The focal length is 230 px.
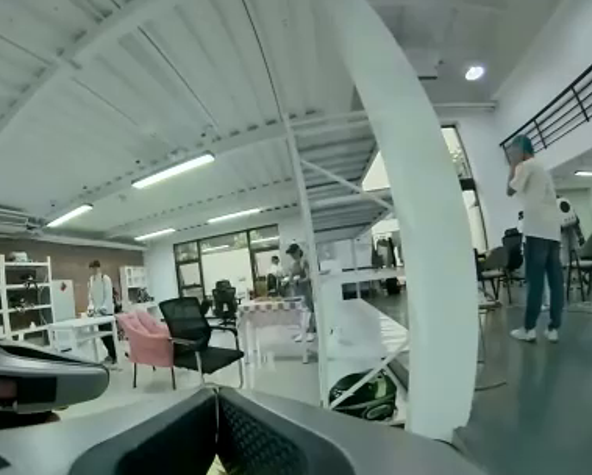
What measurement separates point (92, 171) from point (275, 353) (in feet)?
12.330

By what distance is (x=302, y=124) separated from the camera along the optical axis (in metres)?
1.378

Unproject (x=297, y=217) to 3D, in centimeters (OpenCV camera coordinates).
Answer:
(3.8, -40.0, 497.9)

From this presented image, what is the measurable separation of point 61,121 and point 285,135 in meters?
2.503

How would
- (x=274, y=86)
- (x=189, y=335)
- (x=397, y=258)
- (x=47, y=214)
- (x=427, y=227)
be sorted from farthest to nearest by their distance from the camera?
(x=397, y=258)
(x=47, y=214)
(x=274, y=86)
(x=189, y=335)
(x=427, y=227)

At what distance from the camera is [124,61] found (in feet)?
4.502

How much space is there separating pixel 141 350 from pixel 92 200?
2.817 meters

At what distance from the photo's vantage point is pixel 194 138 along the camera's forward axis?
275.4 centimetres

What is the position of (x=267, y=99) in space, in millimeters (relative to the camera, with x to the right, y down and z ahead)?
(-229, -1507, 2459)

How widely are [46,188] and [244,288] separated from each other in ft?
13.598

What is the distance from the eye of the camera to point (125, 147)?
2.401m

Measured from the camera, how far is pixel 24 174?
1824mm

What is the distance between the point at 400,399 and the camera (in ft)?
4.667

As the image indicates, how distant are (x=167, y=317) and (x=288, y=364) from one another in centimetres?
162.5

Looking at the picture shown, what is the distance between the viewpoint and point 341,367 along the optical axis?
6.733 feet

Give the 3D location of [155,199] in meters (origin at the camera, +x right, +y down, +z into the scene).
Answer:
(-2.710, -0.846, 4.117)

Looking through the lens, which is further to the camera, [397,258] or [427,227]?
[397,258]

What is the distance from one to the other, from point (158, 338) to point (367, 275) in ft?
6.541

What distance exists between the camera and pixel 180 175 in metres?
3.565

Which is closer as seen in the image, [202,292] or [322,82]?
[322,82]

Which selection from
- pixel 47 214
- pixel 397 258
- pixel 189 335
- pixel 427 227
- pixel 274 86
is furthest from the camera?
pixel 397 258

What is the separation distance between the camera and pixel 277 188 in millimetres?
4912

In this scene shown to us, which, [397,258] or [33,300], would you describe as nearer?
[33,300]
